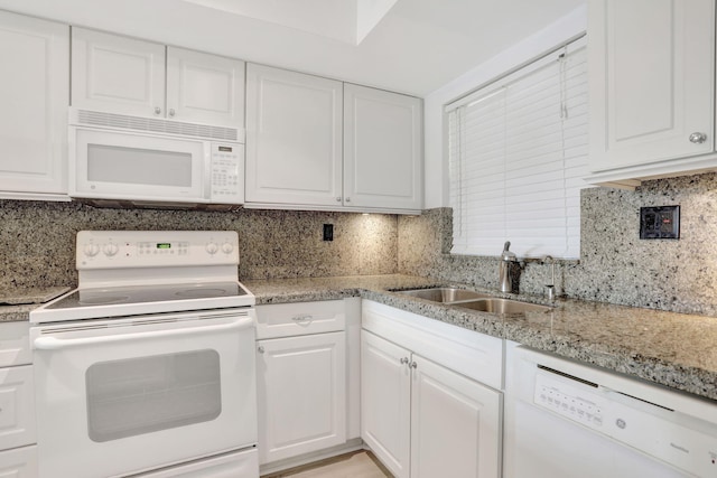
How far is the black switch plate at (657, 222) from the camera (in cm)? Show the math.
Edge pixels: (639, 222), (680, 222)
True span: about 14.1 cm
Span in the image = 680 - 639 = 41 px
Focal length: about 360 px
Depth = focal length * true span / span in the image = 360 * 14.1 / 41 = 123.8 cm
